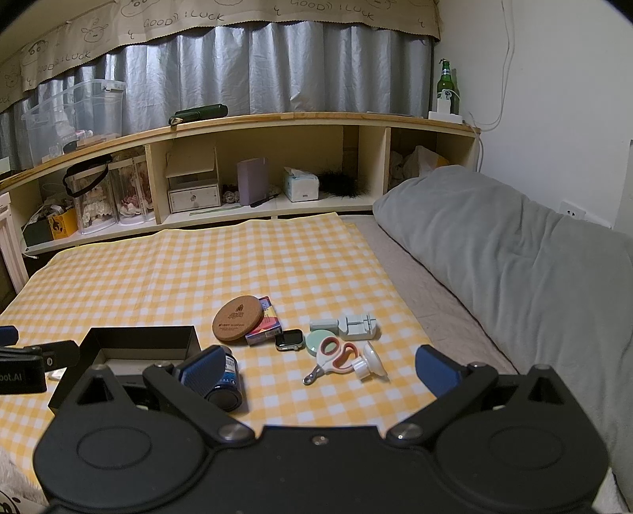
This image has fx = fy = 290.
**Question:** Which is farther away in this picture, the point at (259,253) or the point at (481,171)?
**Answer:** point at (481,171)

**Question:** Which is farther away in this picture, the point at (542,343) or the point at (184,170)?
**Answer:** point at (184,170)

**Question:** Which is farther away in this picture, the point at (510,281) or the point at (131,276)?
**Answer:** point at (131,276)

